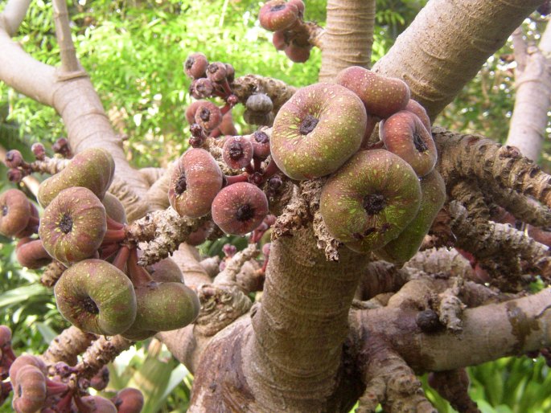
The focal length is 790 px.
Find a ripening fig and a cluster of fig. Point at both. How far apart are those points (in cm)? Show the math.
Ripening fig: at (370, 199), depth ≈ 40.0 cm
Cluster of fig: at (360, 166), depth ≈ 39.5 cm
Gap across the image ≈ 1.7 cm
Depth gap = 40.0 - 39.5 = 0.5 cm
Total distance = √(gap across the image² + depth gap²) = √(1.7² + 0.5²) = 1.8 cm
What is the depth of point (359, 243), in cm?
40.6
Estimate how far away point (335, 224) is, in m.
0.397
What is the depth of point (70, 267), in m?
0.458
